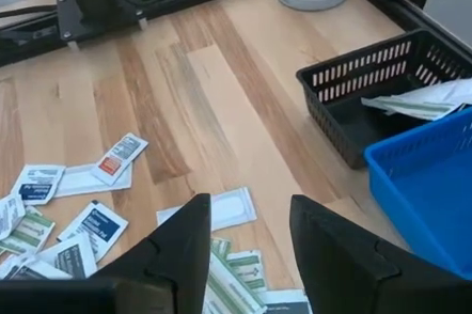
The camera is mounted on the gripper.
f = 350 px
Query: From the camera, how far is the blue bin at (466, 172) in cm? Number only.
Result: 31
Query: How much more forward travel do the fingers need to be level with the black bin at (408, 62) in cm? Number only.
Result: 29
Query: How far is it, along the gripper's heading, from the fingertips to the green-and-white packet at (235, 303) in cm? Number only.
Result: 12
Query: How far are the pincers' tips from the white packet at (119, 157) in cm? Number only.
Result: 29
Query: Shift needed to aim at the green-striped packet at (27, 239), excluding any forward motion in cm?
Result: left: 19, down: 14
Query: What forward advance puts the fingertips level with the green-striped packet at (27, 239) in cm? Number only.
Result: 18
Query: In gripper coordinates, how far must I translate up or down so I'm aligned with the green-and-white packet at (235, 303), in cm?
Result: down: 16
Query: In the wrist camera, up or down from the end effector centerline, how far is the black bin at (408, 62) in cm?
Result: up: 1
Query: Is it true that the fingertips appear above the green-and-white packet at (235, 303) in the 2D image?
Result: yes
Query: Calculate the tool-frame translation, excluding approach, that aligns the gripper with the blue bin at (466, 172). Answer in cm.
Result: right: 21, down: 8
